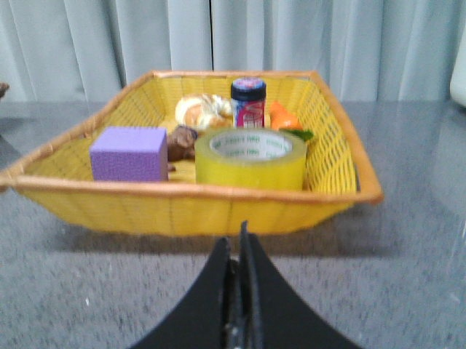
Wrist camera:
[request] From the camera's view, is my hand to the left of the purple block at 128,154?
[reply] no
[request] If we drive the gripper forward 9 cm, do the fingertips go past the point where they'd be even with the purple block at 128,154?
[reply] no
[request] The tape is the destination. Which way should the purple block at 128,154 be pushed: left or right?
[reply] right
[request] Is a 40 cm forward movement of the gripper going to overshoot the tape with the fingertips?
[reply] yes
